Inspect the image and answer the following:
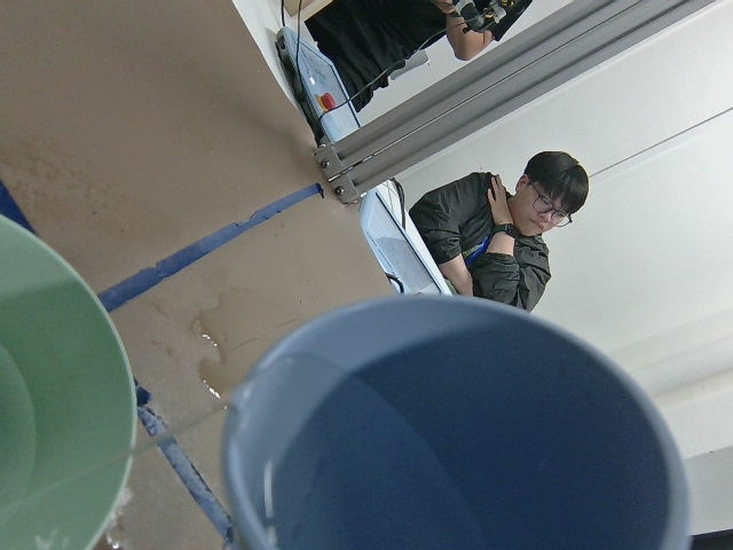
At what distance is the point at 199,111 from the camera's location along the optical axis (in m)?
0.412

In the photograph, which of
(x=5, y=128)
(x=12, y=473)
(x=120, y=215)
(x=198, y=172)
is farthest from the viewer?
(x=198, y=172)

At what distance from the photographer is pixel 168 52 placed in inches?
16.15

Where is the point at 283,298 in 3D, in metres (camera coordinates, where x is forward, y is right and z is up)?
(0.399, -0.064, -0.019)

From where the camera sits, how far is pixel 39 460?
0.183m

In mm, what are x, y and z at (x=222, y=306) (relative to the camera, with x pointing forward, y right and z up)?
(331, -91, -21)

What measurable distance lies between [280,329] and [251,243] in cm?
6.9

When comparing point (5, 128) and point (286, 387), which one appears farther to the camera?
point (5, 128)

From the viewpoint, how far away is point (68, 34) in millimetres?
314

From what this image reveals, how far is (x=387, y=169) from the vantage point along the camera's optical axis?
56.1 cm

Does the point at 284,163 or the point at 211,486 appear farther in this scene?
the point at 284,163

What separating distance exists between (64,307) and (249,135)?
1.009ft

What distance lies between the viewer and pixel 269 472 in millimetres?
173

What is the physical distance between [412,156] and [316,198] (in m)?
0.110

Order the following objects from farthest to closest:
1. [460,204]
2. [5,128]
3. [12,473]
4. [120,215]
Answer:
[460,204] > [120,215] > [5,128] > [12,473]

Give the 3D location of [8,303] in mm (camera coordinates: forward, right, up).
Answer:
(185, -126, -10)

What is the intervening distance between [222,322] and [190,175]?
10.9 cm

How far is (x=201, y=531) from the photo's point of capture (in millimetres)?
244

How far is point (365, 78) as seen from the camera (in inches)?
59.61

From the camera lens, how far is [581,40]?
49.0cm

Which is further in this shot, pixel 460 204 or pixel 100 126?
pixel 460 204

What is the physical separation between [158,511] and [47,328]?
3.73 inches

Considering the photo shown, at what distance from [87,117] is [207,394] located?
170 mm
